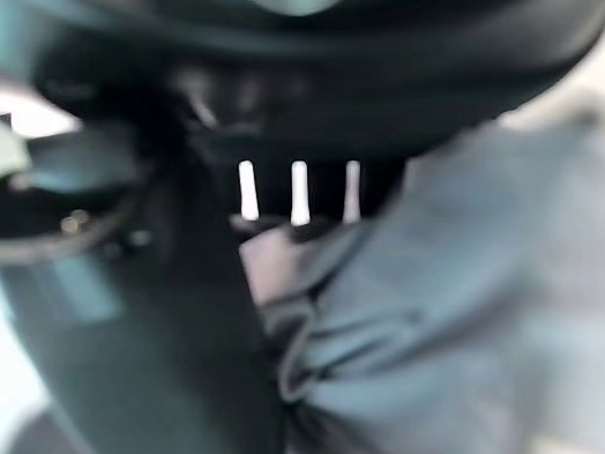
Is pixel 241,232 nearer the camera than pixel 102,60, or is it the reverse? Pixel 102,60
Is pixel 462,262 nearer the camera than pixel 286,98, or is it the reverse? Pixel 286,98
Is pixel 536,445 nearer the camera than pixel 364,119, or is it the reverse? Pixel 364,119
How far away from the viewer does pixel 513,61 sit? Roughly 0.067 m
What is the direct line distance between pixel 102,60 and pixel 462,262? Roughly 0.123 m
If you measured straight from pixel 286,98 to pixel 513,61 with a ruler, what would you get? Roughly 0.046 m
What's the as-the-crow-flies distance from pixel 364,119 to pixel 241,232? Roughly 0.066 m
